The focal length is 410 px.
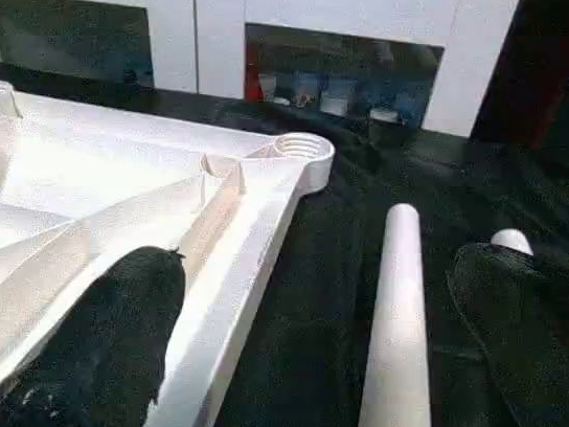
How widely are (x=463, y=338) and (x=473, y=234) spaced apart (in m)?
0.126

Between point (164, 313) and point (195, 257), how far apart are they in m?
0.188

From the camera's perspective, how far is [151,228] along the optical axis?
0.993 ft

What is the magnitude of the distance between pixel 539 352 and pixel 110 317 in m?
0.073

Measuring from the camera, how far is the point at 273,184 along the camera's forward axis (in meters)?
0.349

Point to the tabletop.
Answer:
(244, 272)

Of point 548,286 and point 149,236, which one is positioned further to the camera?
point 149,236

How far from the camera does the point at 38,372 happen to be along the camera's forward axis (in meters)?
0.058

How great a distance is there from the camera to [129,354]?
0.234 feet

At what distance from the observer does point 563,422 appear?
0.210 feet

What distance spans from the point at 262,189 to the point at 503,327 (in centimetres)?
27.5

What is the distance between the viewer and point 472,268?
90 mm

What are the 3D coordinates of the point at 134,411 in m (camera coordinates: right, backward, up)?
(-0.026, -0.072, -0.035)

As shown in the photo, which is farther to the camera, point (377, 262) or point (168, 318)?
point (377, 262)

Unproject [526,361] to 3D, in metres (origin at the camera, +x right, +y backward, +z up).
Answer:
(0.043, -0.073, -0.027)

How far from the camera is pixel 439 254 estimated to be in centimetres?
31.8

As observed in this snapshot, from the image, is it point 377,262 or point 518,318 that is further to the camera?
point 377,262

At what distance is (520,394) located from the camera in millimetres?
74
